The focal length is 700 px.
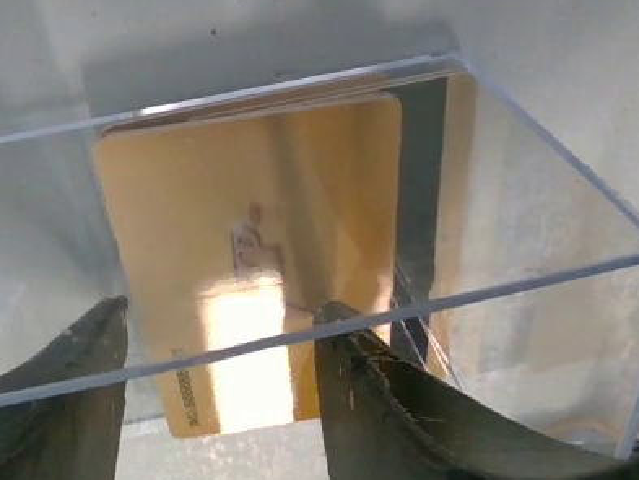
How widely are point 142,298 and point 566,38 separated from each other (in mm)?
98

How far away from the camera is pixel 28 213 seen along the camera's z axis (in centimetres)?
13.1

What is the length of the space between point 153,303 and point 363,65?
2.53 inches

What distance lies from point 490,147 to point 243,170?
53 millimetres

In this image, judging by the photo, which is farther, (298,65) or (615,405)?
(615,405)

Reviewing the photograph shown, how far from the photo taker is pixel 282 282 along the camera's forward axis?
0.487 ft

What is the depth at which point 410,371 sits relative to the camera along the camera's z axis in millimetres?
105

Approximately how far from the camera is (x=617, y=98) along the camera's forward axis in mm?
151

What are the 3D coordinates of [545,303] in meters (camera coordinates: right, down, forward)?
(0.057, 0.016, 0.189)

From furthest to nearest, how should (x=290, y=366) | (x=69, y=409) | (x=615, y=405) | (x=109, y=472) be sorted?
(x=615, y=405) → (x=290, y=366) → (x=109, y=472) → (x=69, y=409)

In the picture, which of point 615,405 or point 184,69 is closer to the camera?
point 184,69

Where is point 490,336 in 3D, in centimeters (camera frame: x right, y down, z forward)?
(4.4, 2.5, 19.1)

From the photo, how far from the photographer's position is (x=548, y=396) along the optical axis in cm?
21.4

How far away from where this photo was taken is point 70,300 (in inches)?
5.78

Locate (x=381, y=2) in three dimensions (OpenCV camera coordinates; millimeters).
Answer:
(10, -42, 124)

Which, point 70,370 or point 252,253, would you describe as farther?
point 252,253

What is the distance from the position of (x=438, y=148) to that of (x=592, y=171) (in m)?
0.039

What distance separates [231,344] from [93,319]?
0.118ft

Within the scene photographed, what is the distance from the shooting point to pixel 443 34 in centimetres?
13.1

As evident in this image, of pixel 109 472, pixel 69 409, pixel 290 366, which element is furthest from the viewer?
pixel 290 366

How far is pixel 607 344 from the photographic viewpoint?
8.06 inches

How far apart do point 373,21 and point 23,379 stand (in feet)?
0.275

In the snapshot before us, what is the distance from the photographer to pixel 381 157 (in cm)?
14.1
